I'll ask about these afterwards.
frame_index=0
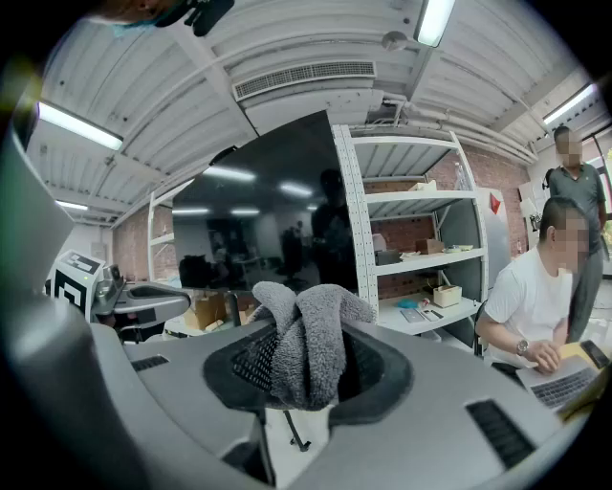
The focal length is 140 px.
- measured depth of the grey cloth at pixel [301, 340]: 3.3 inches
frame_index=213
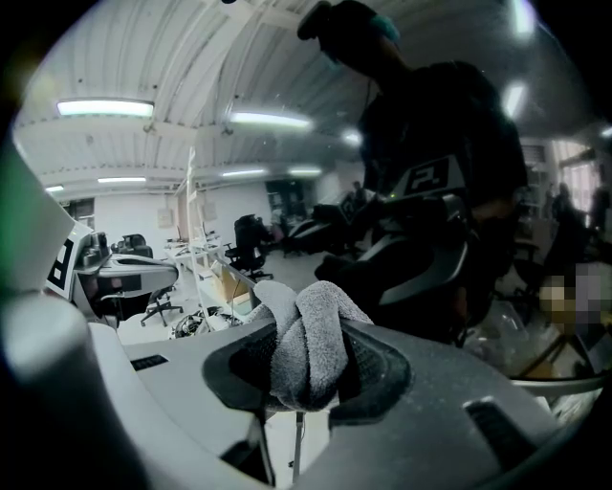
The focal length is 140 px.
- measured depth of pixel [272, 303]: 3.5 inches
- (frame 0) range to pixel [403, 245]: 55.6 inches
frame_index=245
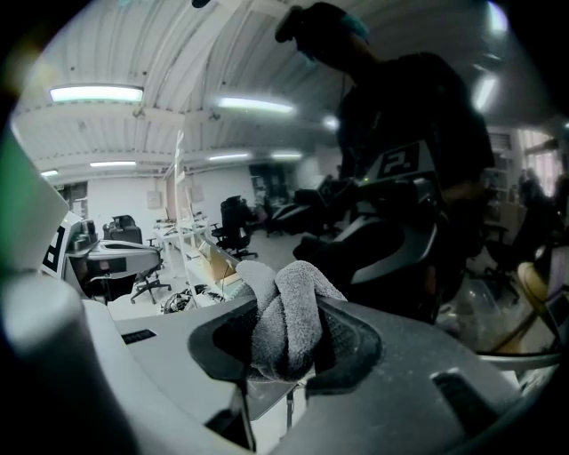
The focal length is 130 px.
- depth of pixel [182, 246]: 47.6 inches
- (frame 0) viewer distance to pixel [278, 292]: 3.9 inches
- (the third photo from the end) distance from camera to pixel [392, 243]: 56.2 inches
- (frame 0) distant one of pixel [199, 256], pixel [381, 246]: pixel [381, 246]
